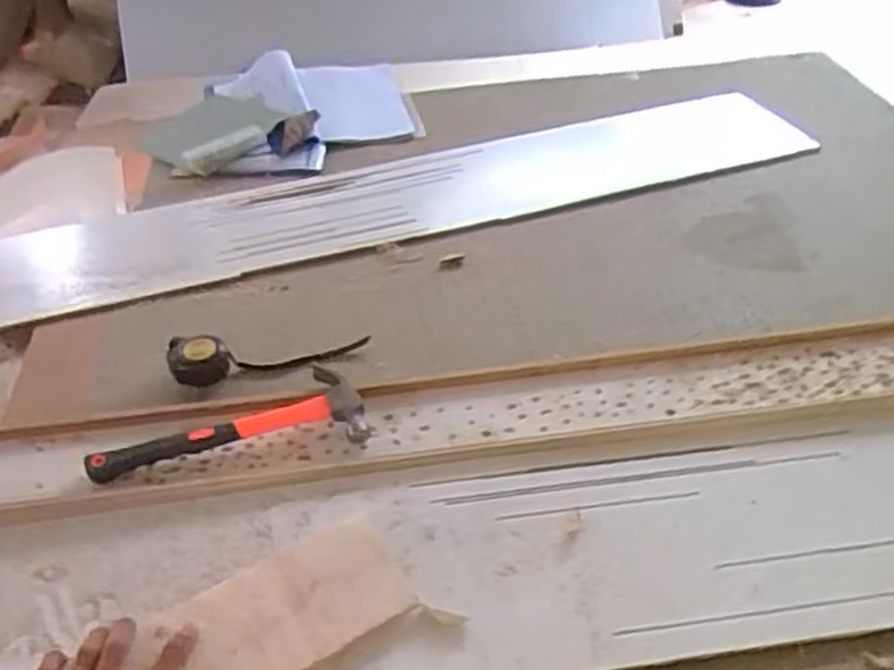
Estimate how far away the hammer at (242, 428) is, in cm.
81.7
